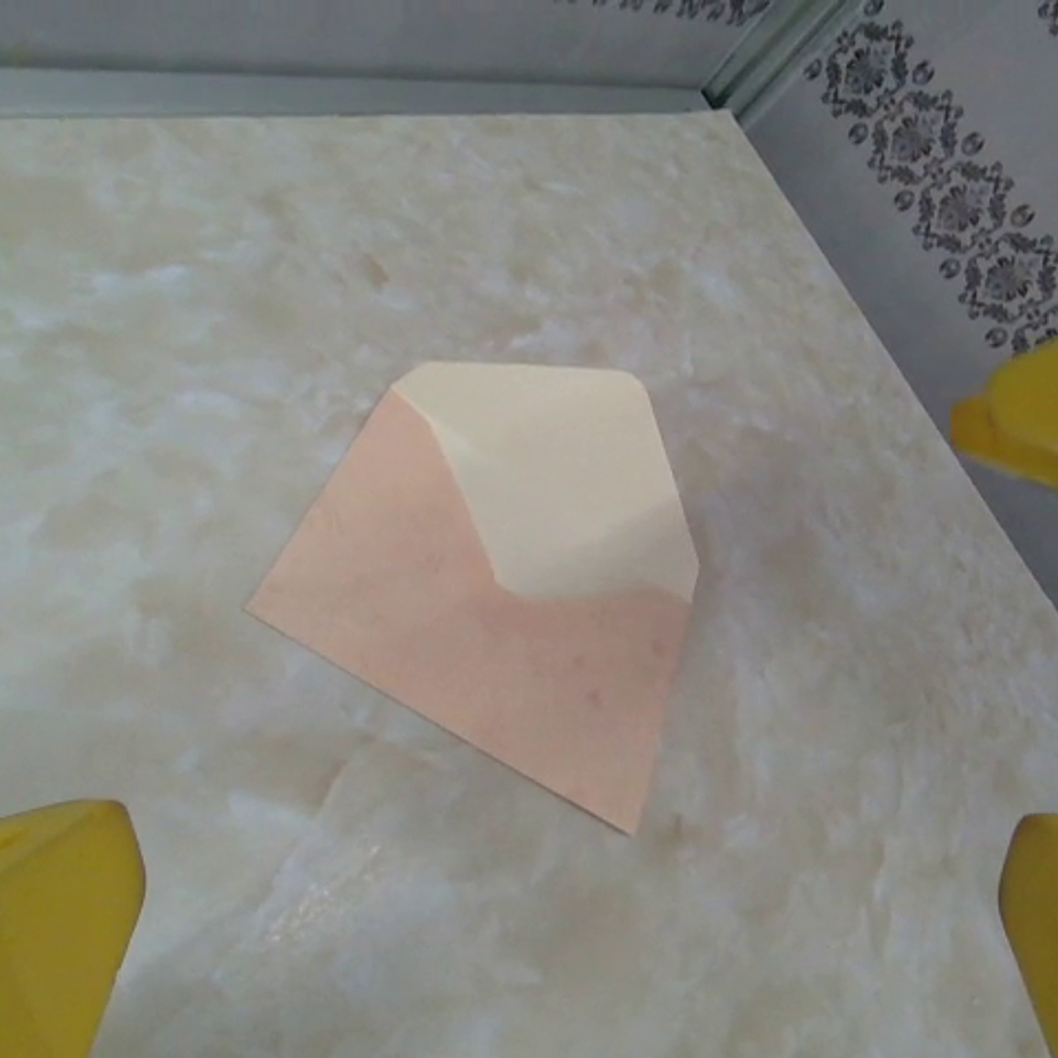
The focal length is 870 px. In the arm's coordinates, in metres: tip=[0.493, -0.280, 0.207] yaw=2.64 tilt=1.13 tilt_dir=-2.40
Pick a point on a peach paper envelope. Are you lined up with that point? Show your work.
Peach paper envelope: at (488, 560)
Spot straight below the gripper: (170, 984)
Error right in the image ≈ 0.080 m
Error up in the image ≈ 0.152 m
Image right, in the arm's axes = (cos(yaw), sin(yaw)) = (cos(2.64), sin(2.64)) = (-0.877, 0.481)
Image up, in the arm's axes = (-sin(yaw), cos(yaw)) = (-0.481, -0.877)
Move = error right * image right + error up * image up = 0.080 * (-0.877, 0.481) + 0.152 * (-0.481, -0.877) = (-0.143, -0.095) m
Goal = tip + move = (0.493, -0.280) + (-0.143, -0.095) = (0.350, -0.375) m
Distance to move = sqrt((-0.143)^2 + (-0.095)^2) = 0.172 m
Lined up (within 0.02 m)? 0.172 >= 0.02, so no
